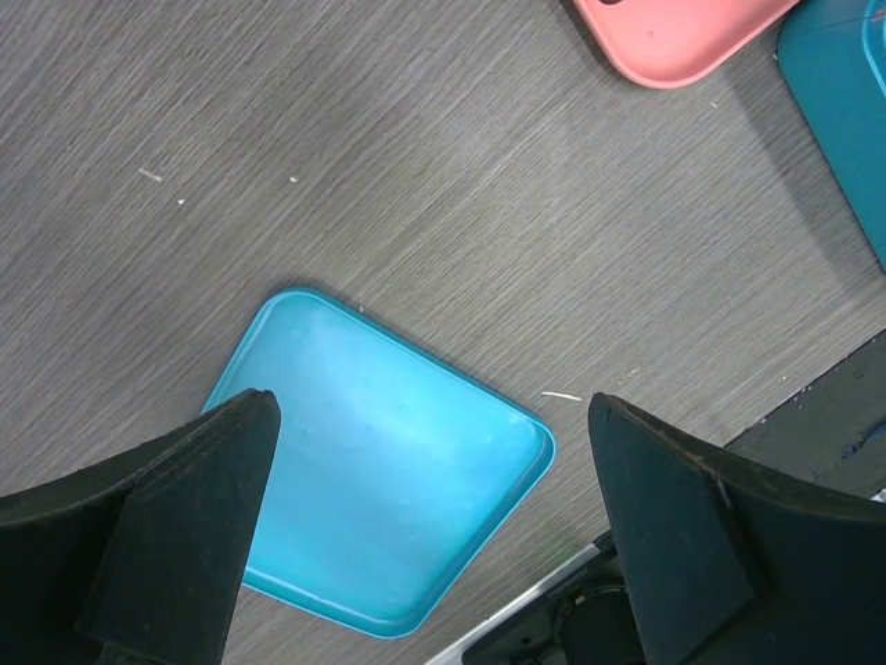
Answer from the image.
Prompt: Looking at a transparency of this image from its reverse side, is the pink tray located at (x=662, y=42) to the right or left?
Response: Left.

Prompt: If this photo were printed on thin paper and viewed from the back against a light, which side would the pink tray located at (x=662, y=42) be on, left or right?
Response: Left.

